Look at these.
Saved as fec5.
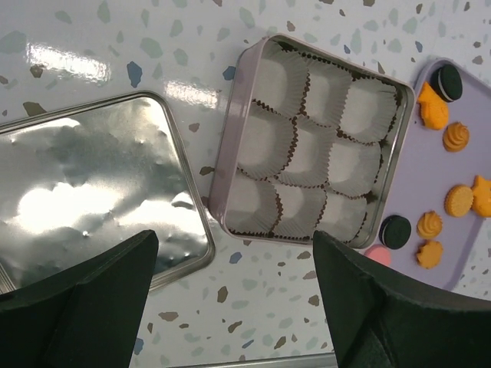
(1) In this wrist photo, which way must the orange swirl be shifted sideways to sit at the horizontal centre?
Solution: Left
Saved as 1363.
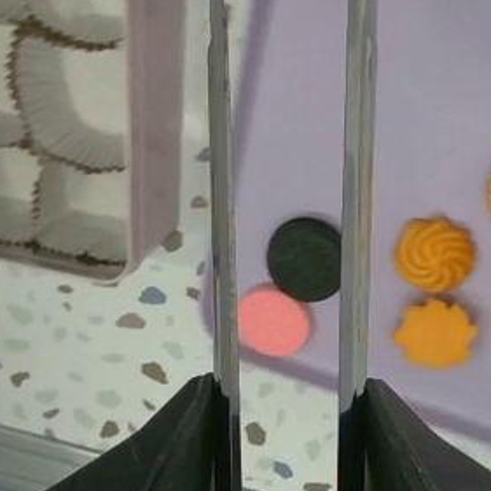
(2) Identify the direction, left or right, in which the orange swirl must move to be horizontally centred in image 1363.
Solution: Left
